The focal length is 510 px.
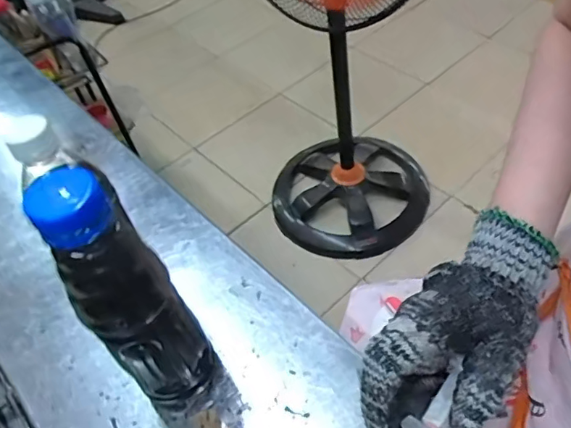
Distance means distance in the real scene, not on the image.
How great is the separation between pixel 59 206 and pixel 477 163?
4.685 ft

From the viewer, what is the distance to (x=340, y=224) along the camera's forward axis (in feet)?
4.560

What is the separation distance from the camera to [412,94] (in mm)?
1732

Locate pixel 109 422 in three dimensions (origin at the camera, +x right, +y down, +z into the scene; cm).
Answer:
(-14.2, 17.0, 43.1)

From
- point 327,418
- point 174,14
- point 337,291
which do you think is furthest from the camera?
point 174,14

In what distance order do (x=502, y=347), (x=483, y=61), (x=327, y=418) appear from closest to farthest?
1. (x=502, y=347)
2. (x=327, y=418)
3. (x=483, y=61)

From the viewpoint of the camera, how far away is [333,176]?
143.4cm

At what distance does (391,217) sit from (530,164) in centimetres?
106.7

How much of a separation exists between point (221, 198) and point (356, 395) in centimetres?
143.2

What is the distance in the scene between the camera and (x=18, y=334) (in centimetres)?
50.4

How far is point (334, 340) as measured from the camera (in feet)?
1.458

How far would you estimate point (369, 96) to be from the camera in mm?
1629

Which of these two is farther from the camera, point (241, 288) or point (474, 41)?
point (474, 41)

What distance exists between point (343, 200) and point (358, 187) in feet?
0.186

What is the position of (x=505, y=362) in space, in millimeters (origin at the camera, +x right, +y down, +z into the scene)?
(126, 85, 282)

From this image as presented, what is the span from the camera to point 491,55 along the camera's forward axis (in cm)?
184.8

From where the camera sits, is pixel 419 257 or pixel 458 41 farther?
pixel 458 41

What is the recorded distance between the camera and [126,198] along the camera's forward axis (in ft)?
1.948

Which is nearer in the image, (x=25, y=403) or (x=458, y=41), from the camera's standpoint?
(x=25, y=403)

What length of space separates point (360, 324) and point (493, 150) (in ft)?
3.974

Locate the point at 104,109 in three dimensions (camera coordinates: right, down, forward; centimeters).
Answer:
(-45.2, -26.4, 131.7)

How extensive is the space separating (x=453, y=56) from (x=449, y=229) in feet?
2.577

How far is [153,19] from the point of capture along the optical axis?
2.372 metres
